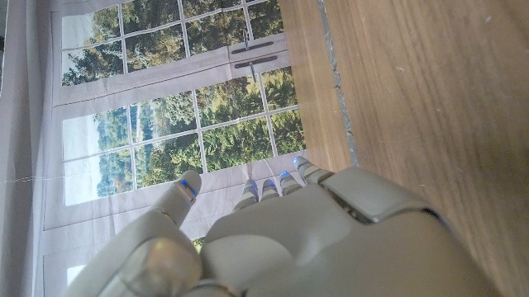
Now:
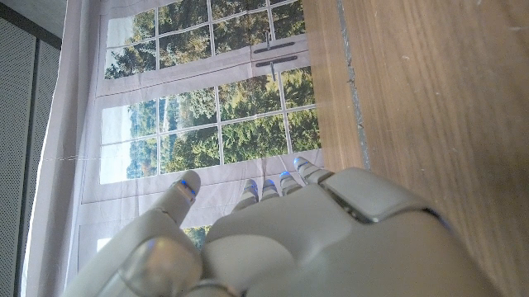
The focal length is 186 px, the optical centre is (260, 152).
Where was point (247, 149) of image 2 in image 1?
[231, 155]
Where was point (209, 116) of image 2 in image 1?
[188, 122]
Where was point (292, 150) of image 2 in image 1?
[277, 153]
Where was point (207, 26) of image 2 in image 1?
[179, 25]
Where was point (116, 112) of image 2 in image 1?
[80, 123]
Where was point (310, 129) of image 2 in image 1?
[294, 131]
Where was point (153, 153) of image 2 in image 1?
[127, 166]
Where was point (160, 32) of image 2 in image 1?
[126, 32]
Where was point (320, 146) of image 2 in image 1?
[305, 147]
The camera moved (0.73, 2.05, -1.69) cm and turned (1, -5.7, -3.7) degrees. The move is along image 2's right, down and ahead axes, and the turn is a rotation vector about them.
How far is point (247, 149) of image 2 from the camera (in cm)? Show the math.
In image 1: (231, 155)
Lens distortion: small
Corrected for the turn = (231, 155) rotated by (-1, 5.7, 3.7) degrees = (249, 157)
Disparity in y = 157 - 149 = 8 px, too small to triangulate
Estimated depth ≈ 52.5 cm
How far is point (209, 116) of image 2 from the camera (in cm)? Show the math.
In image 1: (188, 122)
Lens distortion: small
Corrected for the turn = (188, 122) rotated by (-1, 5.7, 3.7) degrees = (211, 122)
Disparity in y = 122 - 116 = 6 px, too small to triangulate
Estimated depth ≈ 55.8 cm
